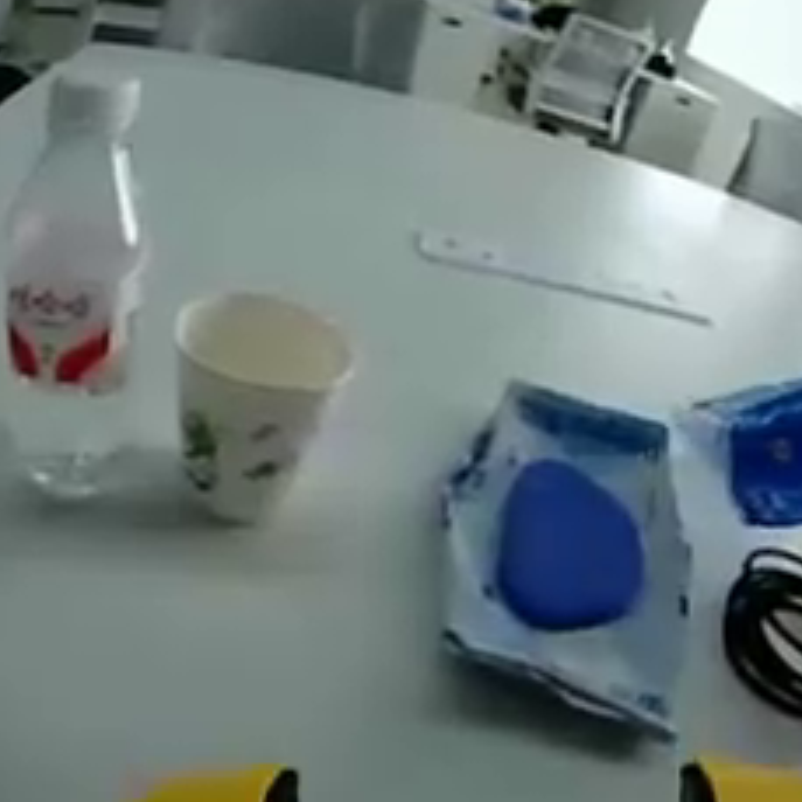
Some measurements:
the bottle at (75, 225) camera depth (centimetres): 21.2
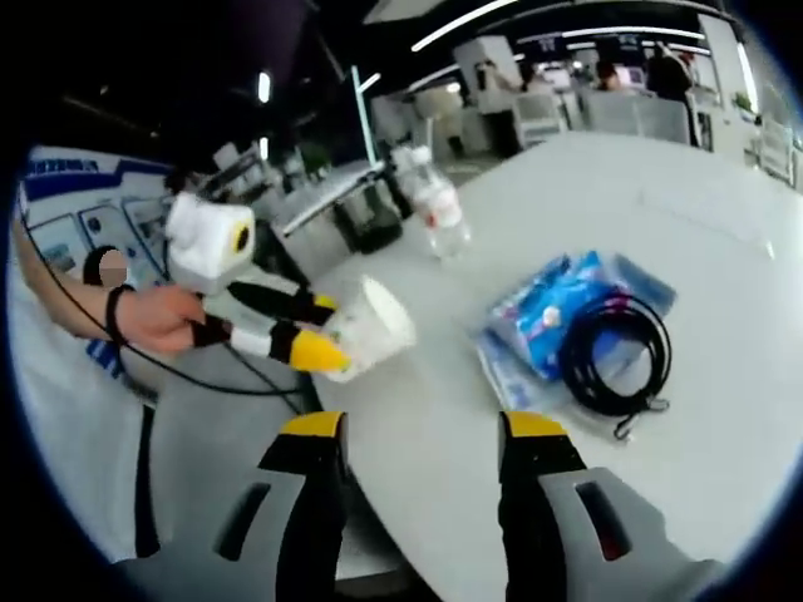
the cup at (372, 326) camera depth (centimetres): 20.0
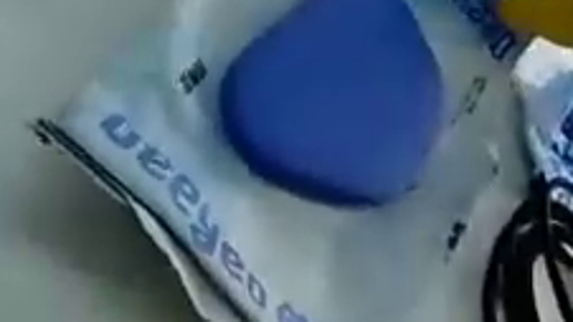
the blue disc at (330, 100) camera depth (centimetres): 16.5
